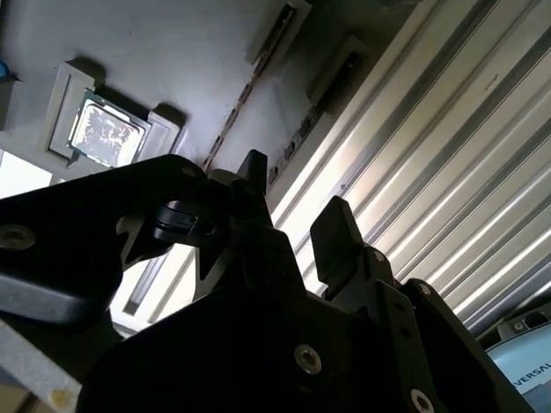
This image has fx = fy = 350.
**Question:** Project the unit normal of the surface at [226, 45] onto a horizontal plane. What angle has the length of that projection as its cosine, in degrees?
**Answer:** 89 deg

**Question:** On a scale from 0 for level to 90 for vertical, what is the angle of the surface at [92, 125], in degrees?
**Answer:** 1 deg

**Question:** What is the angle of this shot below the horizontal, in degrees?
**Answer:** 61 deg

